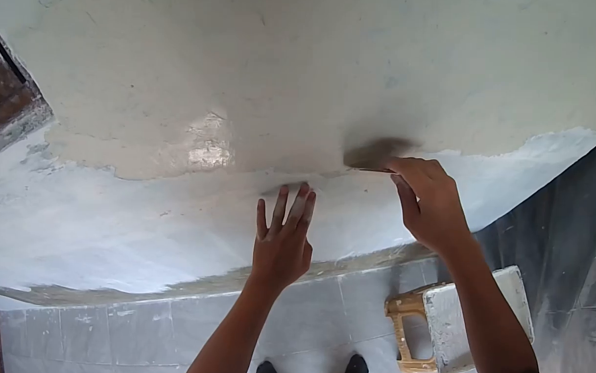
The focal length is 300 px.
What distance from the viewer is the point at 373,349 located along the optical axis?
113.2 centimetres

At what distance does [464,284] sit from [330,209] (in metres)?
0.289

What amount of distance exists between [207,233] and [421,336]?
1000mm

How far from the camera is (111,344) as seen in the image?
1.175 meters

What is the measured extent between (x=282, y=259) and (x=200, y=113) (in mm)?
253

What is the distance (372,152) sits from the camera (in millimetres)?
381

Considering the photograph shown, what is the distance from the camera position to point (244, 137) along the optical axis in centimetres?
32.4

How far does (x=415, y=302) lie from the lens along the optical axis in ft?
3.211

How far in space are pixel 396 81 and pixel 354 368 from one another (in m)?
1.212

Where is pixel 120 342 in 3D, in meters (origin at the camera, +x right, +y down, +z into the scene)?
(-0.920, 0.742, 1.167)

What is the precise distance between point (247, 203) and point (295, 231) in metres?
0.087

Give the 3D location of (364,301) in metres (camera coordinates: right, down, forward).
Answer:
(0.293, 0.513, 1.258)

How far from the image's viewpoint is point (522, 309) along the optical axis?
712 millimetres

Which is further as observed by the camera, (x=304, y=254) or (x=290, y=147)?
(x=304, y=254)

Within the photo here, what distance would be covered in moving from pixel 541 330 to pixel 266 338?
114.2cm

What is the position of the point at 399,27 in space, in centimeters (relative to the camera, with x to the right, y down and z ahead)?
(7.7, -13.1, 20.9)

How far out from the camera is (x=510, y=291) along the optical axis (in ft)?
2.518

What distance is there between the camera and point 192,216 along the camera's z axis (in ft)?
1.571

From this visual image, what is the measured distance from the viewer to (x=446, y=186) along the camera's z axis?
0.987 ft

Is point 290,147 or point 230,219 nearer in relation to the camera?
point 290,147
